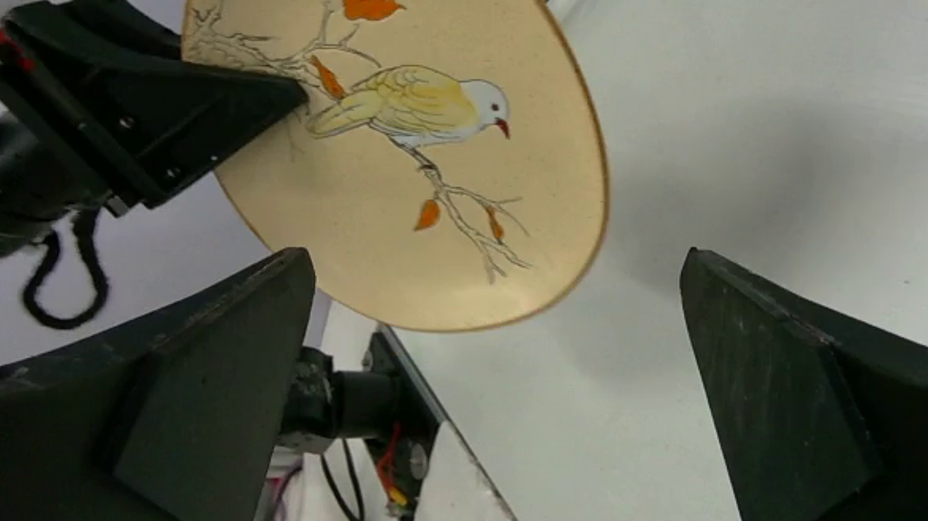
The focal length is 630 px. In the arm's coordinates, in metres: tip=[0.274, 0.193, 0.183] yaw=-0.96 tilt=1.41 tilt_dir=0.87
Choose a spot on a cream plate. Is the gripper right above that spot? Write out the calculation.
Cream plate: at (404, 110)
Spot straight below the gripper: (906, 325)
Gap right in the image ≈ -0.093 m
Gap up in the image ≈ 0.089 m
Image right, in the arm's axes = (cos(yaw), sin(yaw)) = (cos(-0.96), sin(-0.96)) = (0.574, -0.819)
Image up, in the arm's axes = (-sin(yaw), cos(yaw)) = (0.819, 0.574)
Move = gap right · image right + gap up · image up = -0.093 · (0.574, -0.819) + 0.089 · (0.819, 0.574) = (0.020, 0.127) m
New position = tip + move = (0.274, 0.193) + (0.020, 0.127) = (0.294, 0.320) m
Distance to move = √(0.020² + 0.127²) = 0.129 m
Lined up (within 0.02 m)? 0.129 ≥ 0.02, so no
